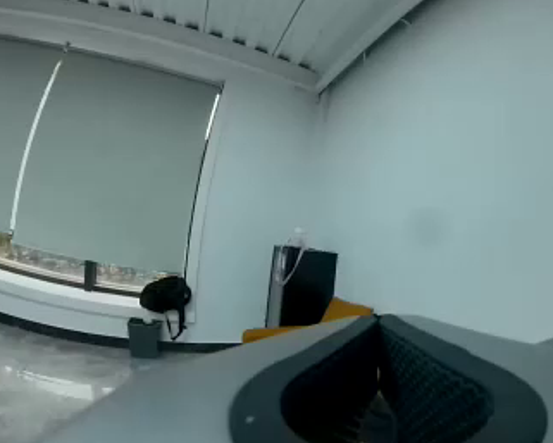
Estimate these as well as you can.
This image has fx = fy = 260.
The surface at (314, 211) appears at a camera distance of 244cm.
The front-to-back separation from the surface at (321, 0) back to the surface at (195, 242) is 80cm.
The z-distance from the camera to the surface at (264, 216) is 252cm.
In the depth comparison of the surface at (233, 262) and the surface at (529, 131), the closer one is the surface at (529, 131).
